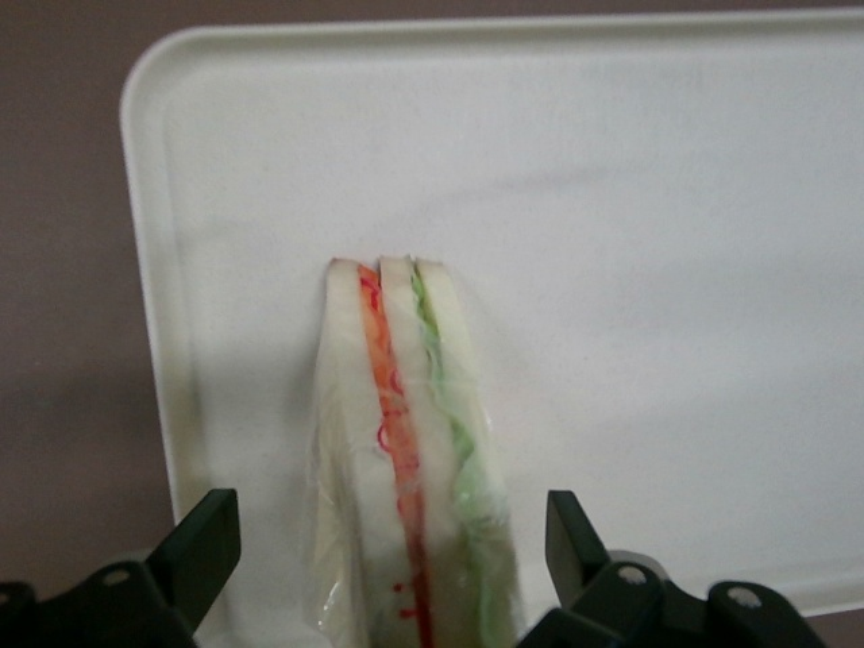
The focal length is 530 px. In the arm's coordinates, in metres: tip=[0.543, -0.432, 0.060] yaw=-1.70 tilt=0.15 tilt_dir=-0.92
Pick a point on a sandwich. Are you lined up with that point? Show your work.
Sandwich: pixel (404, 459)
Going straight down, the gripper lands at: (396, 498)
Offset right in the picture ≈ 0.002 m
Offset up in the picture ≈ 0.015 m
Picture right, in the arm's axes = (cos(yaw), sin(yaw)) = (cos(-1.70), sin(-1.70)) = (-0.129, -0.992)
Picture up, in the arm's axes = (-sin(yaw), cos(yaw)) = (0.992, -0.129)
Move = offset right × picture right + offset up × picture up = 0.002 × (-0.129, -0.992) + 0.015 × (0.992, -0.129) = (0.015, -0.004) m
New position = tip + move = (0.543, -0.432) + (0.015, -0.004) = (0.558, -0.436) m
Distance to move = √(0.015² + (-0.004)²) = 0.016 m
Lined up (within 0.02 m)? 0.016 < 0.02, so yes
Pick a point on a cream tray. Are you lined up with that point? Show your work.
Cream tray: pixel (648, 201)
Going straight down, the gripper lands at: (396, 498)
Offset right in the picture ≈ 0.113 m
Offset up in the picture ≈ 0.103 m
Picture right, in the arm's axes = (cos(yaw), sin(yaw)) = (cos(-1.70), sin(-1.70)) = (-0.129, -0.992)
Picture up, in the arm's axes = (-sin(yaw), cos(yaw)) = (0.992, -0.129)
Move = offset right × picture right + offset up × picture up = 0.113 × (-0.129, -0.992) + 0.103 × (0.992, -0.129) = (0.088, -0.125) m
New position = tip + move = (0.543, -0.432) + (0.088, -0.125) = (0.631, -0.557) m
Distance to move = √(0.088² + (-0.125)²) = 0.153 m
Lined up (within 0.02 m)? 0.153 ≥ 0.02, so no
